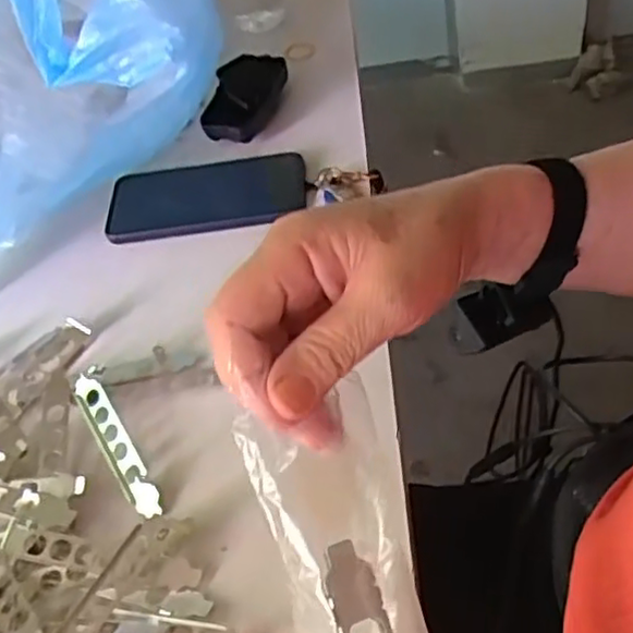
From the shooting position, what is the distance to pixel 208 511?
0.443 m

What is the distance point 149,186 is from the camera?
67.5cm

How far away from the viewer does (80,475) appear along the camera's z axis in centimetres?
47.6

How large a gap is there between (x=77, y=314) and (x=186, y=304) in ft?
0.278

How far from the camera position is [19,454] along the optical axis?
49.8 centimetres

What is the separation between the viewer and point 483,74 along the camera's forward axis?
1.655 meters

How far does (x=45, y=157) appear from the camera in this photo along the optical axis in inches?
26.08

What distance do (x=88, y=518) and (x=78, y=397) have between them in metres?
0.089

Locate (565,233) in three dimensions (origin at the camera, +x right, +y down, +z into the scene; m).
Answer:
(0.131, -0.042, 0.344)

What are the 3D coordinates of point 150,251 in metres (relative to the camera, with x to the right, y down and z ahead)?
(-0.125, -0.049, 0.615)

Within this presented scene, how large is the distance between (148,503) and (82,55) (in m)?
0.337

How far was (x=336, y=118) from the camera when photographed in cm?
69.6

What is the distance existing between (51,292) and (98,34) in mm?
201

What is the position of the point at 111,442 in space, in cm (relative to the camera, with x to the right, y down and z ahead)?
(-12.7, 8.6, 49.0)

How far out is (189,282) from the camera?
2.054 ft

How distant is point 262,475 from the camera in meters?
0.269
